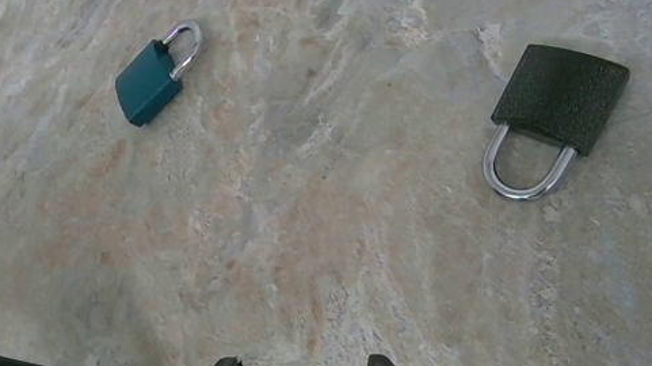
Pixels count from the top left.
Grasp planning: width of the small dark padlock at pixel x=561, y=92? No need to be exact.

The real width of the small dark padlock at pixel x=561, y=92 is roughly 32 millimetres.

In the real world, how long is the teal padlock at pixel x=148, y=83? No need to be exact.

The longest side of the teal padlock at pixel x=148, y=83 is approximately 61 millimetres.

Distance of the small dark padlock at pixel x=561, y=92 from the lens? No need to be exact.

The small dark padlock at pixel x=561, y=92 appears at a camera distance of 164 millimetres.

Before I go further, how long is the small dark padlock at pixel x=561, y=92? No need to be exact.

Taking its longest dimension, the small dark padlock at pixel x=561, y=92 measures about 50 millimetres.

